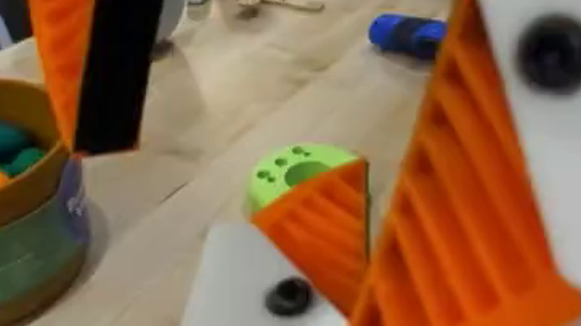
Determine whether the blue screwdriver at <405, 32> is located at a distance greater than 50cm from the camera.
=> yep
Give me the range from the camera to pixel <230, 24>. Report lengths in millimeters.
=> roughly 697mm
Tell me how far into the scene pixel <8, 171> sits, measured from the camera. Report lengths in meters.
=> roughly 0.361m
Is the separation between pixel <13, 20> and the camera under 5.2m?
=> yep
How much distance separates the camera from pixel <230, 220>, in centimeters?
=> roughly 42.3cm
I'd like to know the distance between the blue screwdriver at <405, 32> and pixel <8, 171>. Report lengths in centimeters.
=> roughly 39.3cm
